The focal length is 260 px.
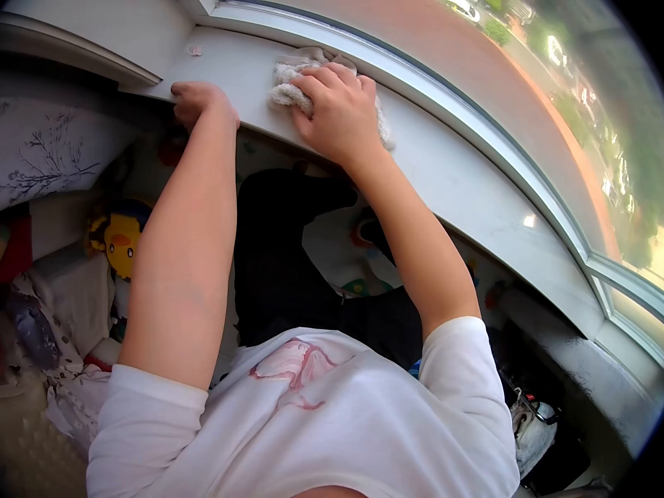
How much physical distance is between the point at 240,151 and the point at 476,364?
0.908 m

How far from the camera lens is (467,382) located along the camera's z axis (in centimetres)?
20.8

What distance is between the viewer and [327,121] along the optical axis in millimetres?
248

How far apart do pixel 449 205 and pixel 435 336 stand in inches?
8.41

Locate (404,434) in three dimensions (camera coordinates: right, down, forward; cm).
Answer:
(6.9, 16.2, 17.3)

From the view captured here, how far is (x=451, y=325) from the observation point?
0.847 feet

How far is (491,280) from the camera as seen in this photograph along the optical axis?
1144 mm

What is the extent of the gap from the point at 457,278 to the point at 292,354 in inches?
8.81

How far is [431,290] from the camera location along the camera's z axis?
0.286 m

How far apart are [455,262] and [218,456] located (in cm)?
31.4

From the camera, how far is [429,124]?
33.3cm

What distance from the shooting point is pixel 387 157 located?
0.910ft

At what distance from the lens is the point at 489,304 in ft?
3.801

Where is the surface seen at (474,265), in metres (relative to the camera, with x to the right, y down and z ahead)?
(0.727, 0.080, 1.145)

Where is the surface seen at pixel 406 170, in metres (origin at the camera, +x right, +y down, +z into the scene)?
(0.110, -0.114, 0.347)

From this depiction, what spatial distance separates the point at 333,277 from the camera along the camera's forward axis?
1.067m

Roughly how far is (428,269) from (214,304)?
0.231 m
